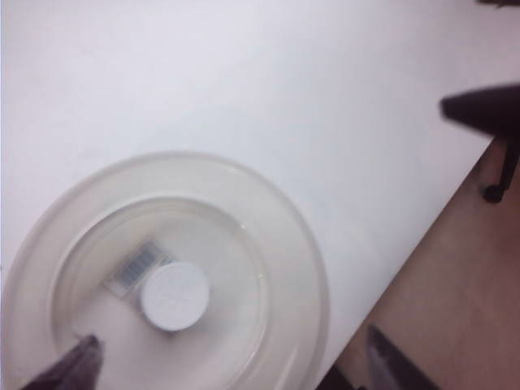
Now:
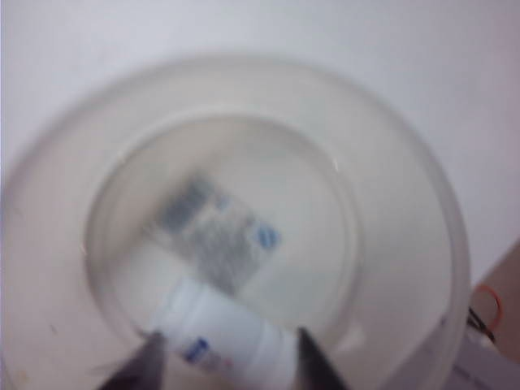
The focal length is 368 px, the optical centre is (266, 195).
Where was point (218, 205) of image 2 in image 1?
[163, 262]
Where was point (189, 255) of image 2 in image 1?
[138, 303]
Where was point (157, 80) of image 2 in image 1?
[124, 174]
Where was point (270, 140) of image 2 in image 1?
[203, 216]
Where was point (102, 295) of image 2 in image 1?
[63, 337]
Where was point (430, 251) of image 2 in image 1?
[318, 299]
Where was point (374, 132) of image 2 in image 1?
[274, 213]
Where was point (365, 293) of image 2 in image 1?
[273, 333]
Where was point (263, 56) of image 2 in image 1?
[199, 162]
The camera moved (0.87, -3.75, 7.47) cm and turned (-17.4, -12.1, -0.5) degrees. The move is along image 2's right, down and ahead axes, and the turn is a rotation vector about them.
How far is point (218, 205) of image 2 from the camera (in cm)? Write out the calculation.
Same point in image 1: (163, 262)
Lens distortion: small
Corrected for the turn = (163, 262) rotated by (17.4, 12.1, 0.5) degrees = (244, 148)
Disparity in y = 148 - 205 = -57 px
Pixels from centre = 148 - 195 = -47 px
Depth = (focal length · move down - pixels from centre · move ahead) / disparity = (368 · (-3.75) - (-47) · 7.47) / (-57) = (-1380 - (-351.09)) / (-57) = -1028.91 / (-57) = 18.1 cm
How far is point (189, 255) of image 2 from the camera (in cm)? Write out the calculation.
Same point in image 1: (138, 303)
Lens distortion: small
Corrected for the turn = (138, 303) rotated by (17.4, 12.1, 0.5) degrees = (224, 185)
Disparity in y = 185 - 255 = -70 px
Pixels from centre = 185 - 195 = -10 px
Depth = (focal length · move down - pixels from centre · move ahead) / disparity = (368 · (-3.75) - (-10) · 7.47) / (-70) = (-1380 - (-74.7)) / (-70) = -1305.3 / (-70) = 18.6 cm
